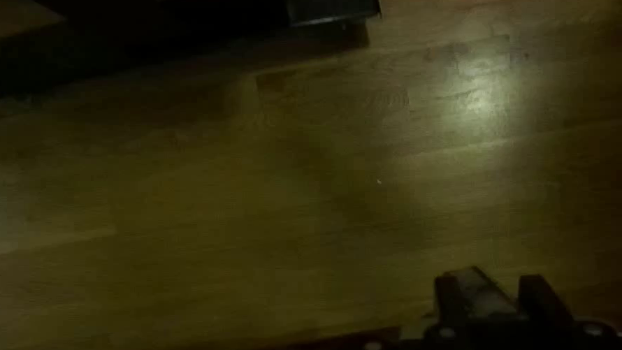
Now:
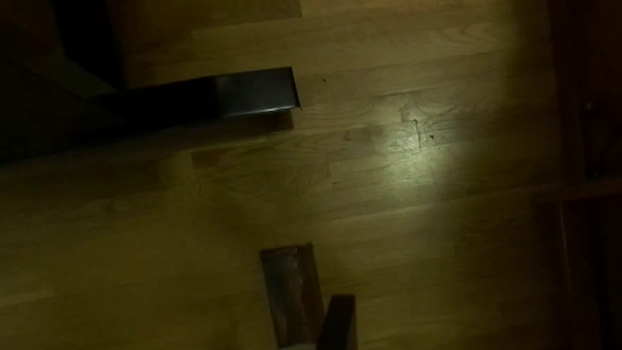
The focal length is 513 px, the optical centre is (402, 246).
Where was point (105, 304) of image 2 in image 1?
[168, 243]
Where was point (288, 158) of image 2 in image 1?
[362, 83]
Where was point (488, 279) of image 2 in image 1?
[585, 223]
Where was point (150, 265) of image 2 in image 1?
[214, 201]
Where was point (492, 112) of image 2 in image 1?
[599, 26]
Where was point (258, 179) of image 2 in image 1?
[328, 107]
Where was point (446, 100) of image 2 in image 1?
[545, 11]
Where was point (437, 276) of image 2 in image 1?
[526, 219]
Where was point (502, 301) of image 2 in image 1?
[600, 249]
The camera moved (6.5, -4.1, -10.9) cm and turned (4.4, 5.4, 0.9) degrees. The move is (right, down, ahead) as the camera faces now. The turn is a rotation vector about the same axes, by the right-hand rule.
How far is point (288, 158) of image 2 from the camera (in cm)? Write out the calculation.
In image 1: (362, 83)
Lens distortion: small
With the camera's turn undone = (362, 83) rotated by (-4.4, -5.4, -0.9) degrees = (312, 125)
Disparity in y = 125 - 158 = -33 px
Pixels from centre = 125 - 246 = -121 px
Depth = (focal length * move down - pixels from centre * move ahead) / disparity = (513 * (-4.1) - (-121) * (-10.9)) / (-33) = (-2103.3 - 1318.9) / (-33) = -3422.2 / (-33) = 103.7 cm
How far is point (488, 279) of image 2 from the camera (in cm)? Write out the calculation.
In image 1: (585, 223)
Lens distortion: small
With the camera's turn undone = (585, 223) rotated by (-4.4, -5.4, -0.9) degrees = (532, 260)
Disparity in x = 532 - 488 = 44 px
Pixels from centre = 532 - 402 = 130 px
Depth = (focal length * move right - pixels from centre * move ahead) / disparity = (513 * 6.5 - 130 * (-10.9)) / 44 = (3334.5 - (-1417)) / 44 = 4751.5 / 44 = 108.0 cm
